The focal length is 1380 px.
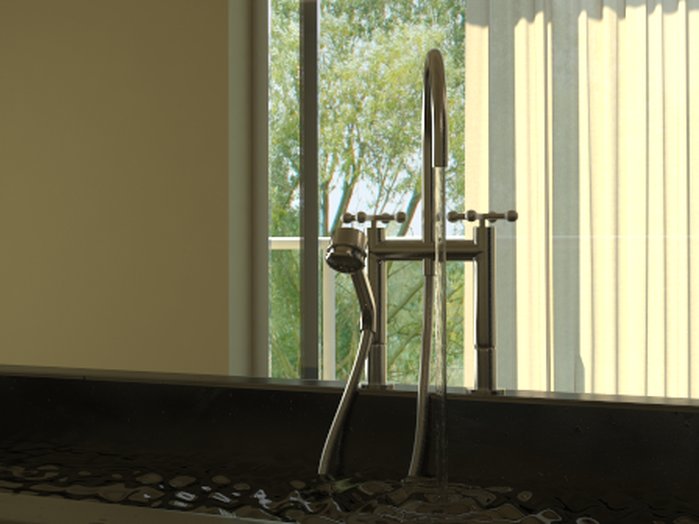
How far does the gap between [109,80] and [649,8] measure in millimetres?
1879

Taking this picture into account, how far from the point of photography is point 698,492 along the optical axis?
175cm

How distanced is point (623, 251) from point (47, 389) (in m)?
2.21

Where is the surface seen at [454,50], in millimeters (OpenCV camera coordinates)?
(335, -675, 4420)

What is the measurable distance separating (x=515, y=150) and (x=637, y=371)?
2.38ft

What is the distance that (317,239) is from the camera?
4631 mm

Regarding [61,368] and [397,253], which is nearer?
[397,253]

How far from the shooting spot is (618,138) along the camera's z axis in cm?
398

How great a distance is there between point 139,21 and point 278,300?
1077 millimetres

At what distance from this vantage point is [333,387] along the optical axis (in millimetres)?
1964

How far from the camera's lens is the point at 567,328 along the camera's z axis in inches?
160

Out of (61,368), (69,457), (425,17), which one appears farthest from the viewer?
(425,17)

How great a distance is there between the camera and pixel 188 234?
4.65m

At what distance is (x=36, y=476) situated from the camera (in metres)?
1.88

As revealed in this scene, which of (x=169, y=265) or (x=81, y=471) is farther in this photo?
(x=169, y=265)

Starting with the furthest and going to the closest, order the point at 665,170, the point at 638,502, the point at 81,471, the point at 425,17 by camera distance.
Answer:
the point at 425,17, the point at 665,170, the point at 81,471, the point at 638,502

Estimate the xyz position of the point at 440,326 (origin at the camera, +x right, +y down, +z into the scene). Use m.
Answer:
(0.11, 0.08, 1.70)

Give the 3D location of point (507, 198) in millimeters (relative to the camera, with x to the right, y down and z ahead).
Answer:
(467, -189, 4137)

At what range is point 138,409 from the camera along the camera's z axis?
210cm

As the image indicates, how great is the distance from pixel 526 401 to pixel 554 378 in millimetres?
2273

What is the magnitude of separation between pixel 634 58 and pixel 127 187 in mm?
1785

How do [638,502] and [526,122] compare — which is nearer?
[638,502]

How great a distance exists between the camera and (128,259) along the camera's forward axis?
4.75 meters
